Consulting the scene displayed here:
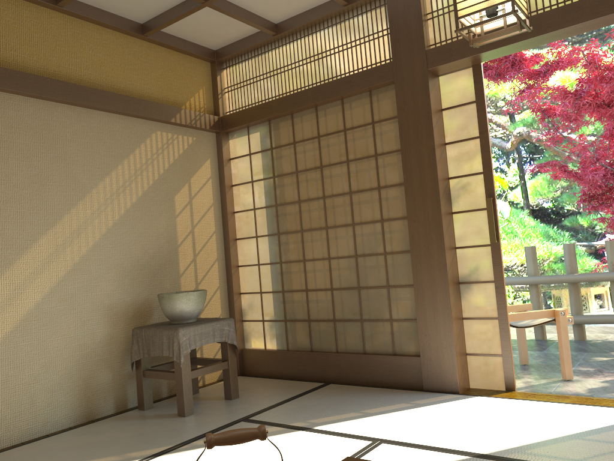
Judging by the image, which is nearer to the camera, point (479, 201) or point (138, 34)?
point (479, 201)

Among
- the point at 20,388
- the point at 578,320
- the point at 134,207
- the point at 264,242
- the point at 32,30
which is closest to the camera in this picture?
the point at 20,388

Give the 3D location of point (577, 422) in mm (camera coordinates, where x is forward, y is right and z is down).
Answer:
(2812, 1432, 1013)

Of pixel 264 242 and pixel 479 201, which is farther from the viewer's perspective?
pixel 264 242

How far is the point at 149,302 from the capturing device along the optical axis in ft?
13.7

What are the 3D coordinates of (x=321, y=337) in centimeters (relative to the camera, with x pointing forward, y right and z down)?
(436, 12, 88)

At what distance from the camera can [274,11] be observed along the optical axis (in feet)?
14.1

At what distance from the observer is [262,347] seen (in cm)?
474

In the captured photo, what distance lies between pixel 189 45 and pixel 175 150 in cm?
97

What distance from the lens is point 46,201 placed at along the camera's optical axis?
360 centimetres

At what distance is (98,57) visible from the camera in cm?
404

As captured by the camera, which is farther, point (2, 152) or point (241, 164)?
point (241, 164)

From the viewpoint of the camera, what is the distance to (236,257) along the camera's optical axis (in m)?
4.90

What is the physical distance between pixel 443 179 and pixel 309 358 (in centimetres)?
181

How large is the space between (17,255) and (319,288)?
221cm

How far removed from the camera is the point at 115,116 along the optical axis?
162 inches

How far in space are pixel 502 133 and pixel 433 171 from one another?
627 cm

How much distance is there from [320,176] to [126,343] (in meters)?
1.98

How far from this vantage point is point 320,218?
14.3 feet

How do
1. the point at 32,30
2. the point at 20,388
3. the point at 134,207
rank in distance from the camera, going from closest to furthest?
the point at 20,388 < the point at 32,30 < the point at 134,207

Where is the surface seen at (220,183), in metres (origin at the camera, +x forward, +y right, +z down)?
(4.92, -0.80, -0.43)

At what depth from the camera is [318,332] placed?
172 inches

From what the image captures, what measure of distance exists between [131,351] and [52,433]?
0.70 meters
